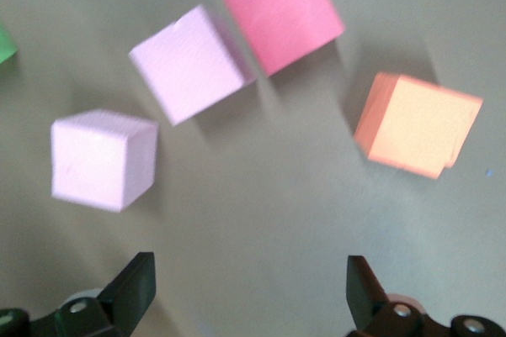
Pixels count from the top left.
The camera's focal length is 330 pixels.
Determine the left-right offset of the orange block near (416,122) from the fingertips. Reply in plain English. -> 11.0 cm to the right to line up with the orange block near (416,122).
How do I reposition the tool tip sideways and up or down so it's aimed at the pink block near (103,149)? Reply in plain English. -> 12.1 cm to the left and 5.4 cm up in the end effector's frame.
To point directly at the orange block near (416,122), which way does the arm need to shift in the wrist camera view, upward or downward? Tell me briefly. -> The gripper should go up.
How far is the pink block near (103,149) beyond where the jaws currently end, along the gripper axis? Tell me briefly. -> 9.3 cm or so.
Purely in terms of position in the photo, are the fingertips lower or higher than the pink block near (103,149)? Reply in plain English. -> The fingertips are lower in the photo.
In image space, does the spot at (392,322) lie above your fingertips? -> No.
